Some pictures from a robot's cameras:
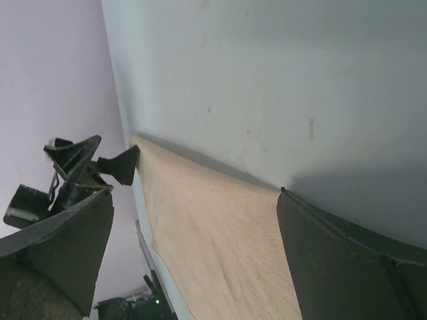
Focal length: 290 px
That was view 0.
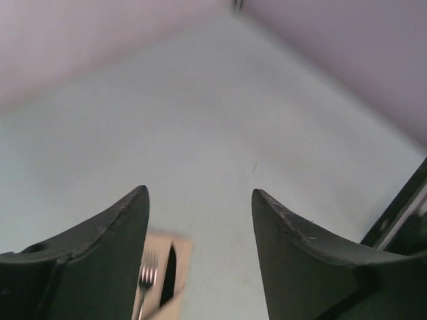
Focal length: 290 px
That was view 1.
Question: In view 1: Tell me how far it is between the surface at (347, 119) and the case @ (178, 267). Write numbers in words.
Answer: Fifty-six centimetres.

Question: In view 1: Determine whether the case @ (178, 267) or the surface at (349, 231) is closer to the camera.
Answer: The case @ (178, 267).

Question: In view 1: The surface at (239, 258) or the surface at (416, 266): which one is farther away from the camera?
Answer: The surface at (239, 258).

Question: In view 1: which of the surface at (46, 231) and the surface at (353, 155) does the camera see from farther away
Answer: The surface at (353, 155).

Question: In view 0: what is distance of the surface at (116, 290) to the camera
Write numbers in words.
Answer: Ninety-seven centimetres.

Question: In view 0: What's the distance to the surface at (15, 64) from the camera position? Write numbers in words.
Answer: Sixty-three centimetres.

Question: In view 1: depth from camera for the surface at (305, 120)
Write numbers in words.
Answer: Seventy-three centimetres.

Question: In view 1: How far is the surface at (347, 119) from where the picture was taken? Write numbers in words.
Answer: Seventy-five centimetres.

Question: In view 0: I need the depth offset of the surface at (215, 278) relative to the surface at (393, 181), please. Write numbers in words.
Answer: Nineteen centimetres.

